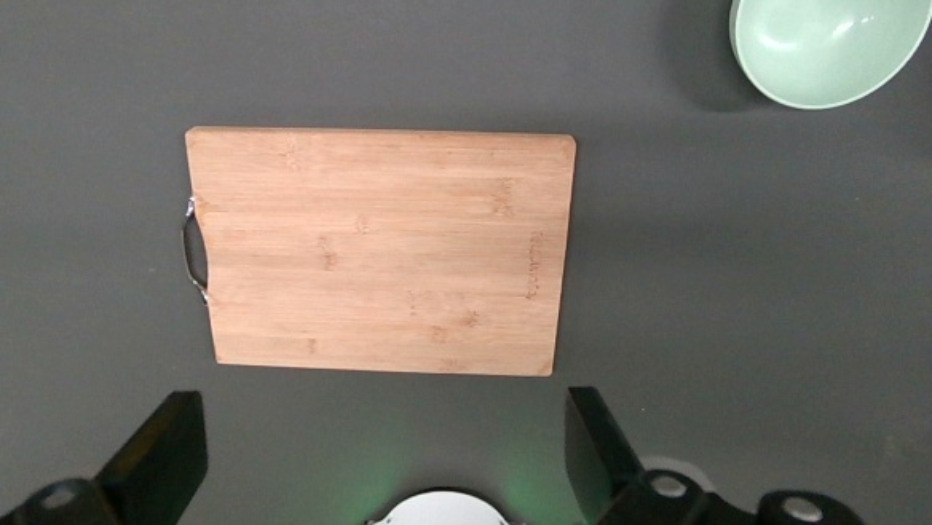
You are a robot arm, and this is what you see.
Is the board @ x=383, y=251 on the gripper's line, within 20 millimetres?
no
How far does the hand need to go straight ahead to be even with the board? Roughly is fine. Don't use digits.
three hundred ninety-one millimetres
